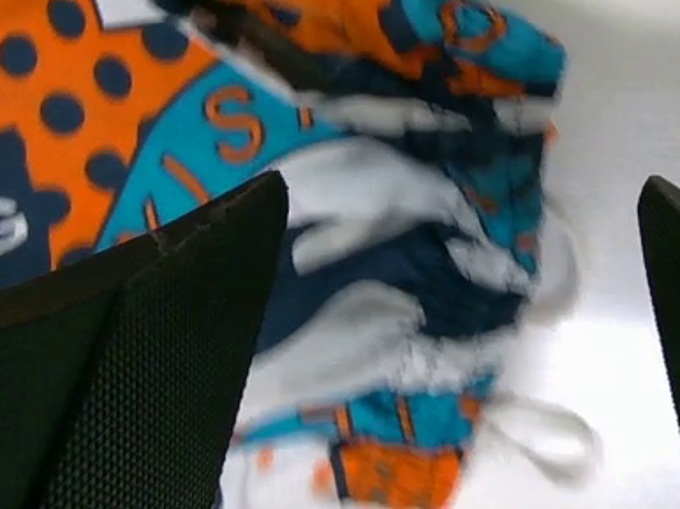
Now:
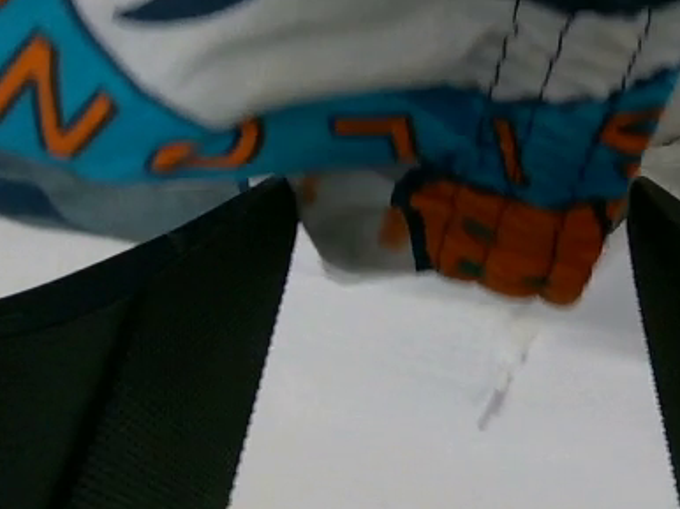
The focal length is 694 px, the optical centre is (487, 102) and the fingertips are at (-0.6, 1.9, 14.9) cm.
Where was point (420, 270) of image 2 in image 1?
[341, 498]
